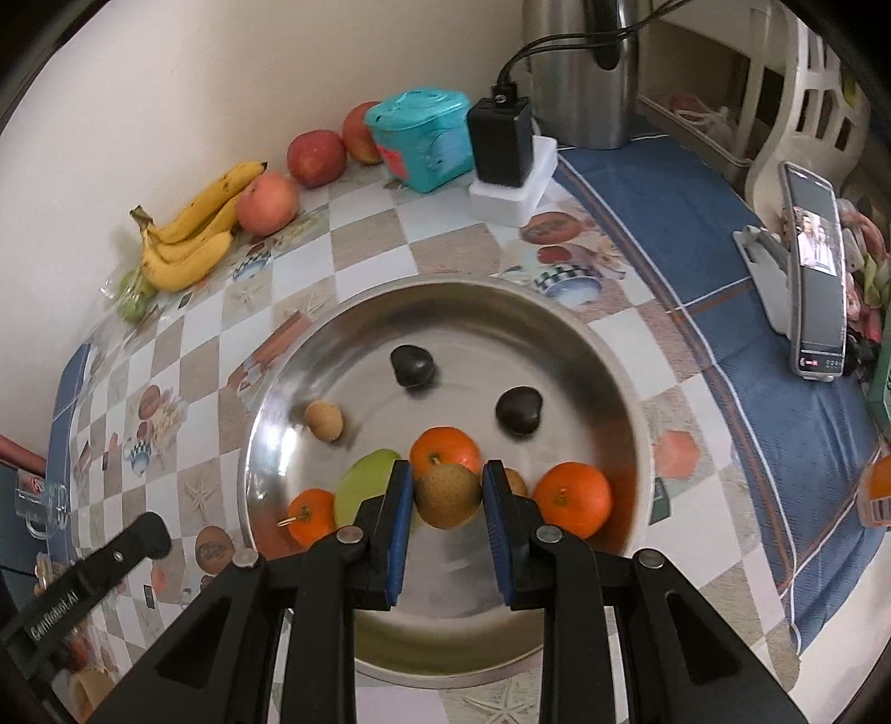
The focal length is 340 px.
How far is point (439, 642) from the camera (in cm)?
14.6
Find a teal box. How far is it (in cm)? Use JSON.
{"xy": [419, 129], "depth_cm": 22.7}
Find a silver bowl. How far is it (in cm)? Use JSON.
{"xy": [493, 335], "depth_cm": 21.2}
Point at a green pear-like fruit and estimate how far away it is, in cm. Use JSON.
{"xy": [366, 481], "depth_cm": 16.6}
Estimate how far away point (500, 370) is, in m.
0.208
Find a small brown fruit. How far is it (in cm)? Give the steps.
Pixel: (323, 418)
Endpoints: (317, 438), (330, 402)
Apparent size = √((330 - 317)² + (438 - 402)²) = 38 px
Physical size ≈ 2.4 cm
Depth = focal length × physical size / apparent size = 340 × 2.4 / 38 = 21.5 cm
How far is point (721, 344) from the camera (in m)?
0.182
